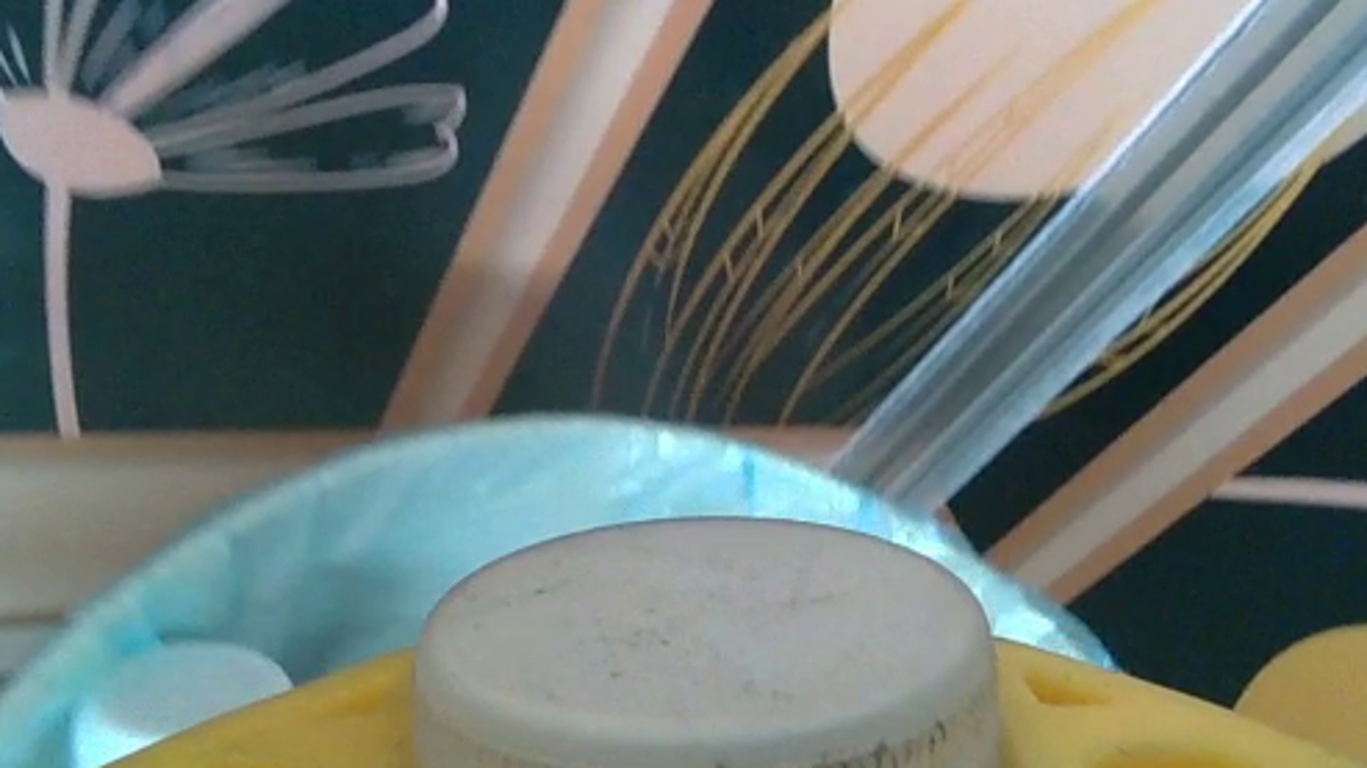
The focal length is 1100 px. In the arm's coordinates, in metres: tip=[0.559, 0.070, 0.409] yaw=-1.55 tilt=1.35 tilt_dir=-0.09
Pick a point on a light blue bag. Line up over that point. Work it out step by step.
Light blue bag: pixel (323, 572)
Spot straight below the gripper: (705, 704)
Error right in the image: about -0.028 m
Error up in the image: about 0.078 m
Image right, in the arm's axes = (cos(yaw), sin(yaw)) = (cos(-1.55), sin(-1.55)) = (0.021, -1.000)
Image up, in the arm's axes = (-sin(yaw), cos(yaw)) = (1.000, 0.021)
Move = error right * image right + error up * image up = -0.028 * (0.021, -1.000) + 0.078 * (1.000, 0.021) = (0.077, 0.030) m
New position = tip + move = (0.559, 0.070) + (0.077, 0.030) = (0.636, 0.100) m
Distance to move = sqrt(0.077^2 + 0.030^2) = 0.083 m
Lined up to begin with (within 0.02 m)? 0.083 >= 0.02, so no
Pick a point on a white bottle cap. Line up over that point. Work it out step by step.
White bottle cap: pixel (173, 688)
Spot straight below the gripper: (705, 704)
Error right in the image: about -0.045 m
Error up in the image: about 0.039 m
Image right, in the arm's axes = (cos(yaw), sin(yaw)) = (cos(-1.55), sin(-1.55)) = (0.021, -1.000)
Image up, in the arm's axes = (-sin(yaw), cos(yaw)) = (1.000, 0.021)
Move = error right * image right + error up * image up = -0.045 * (0.021, -1.000) + 0.039 * (1.000, 0.021) = (0.038, 0.046) m
New position = tip + move = (0.559, 0.070) + (0.038, 0.046) = (0.597, 0.116) m
Distance to move = sqrt(0.038^2 + 0.046^2) = 0.060 m
Lined up to begin with (within 0.02 m)? 0.060 >= 0.02, so no
